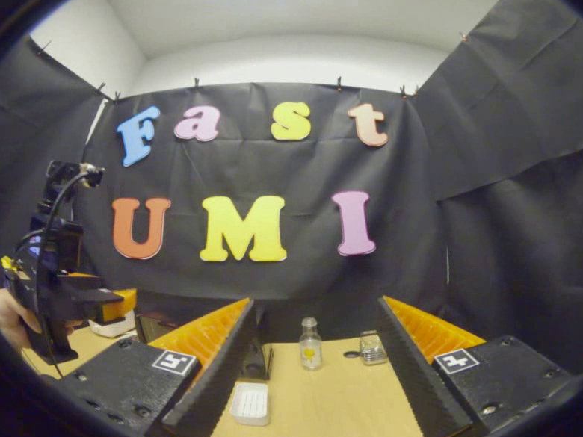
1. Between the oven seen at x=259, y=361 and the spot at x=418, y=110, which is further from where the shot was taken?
spot at x=418, y=110
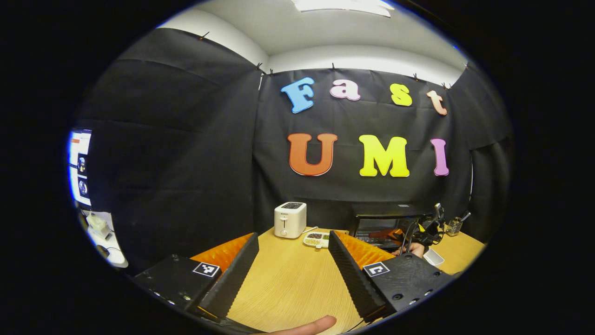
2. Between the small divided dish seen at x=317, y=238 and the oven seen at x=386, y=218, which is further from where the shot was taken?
small divided dish
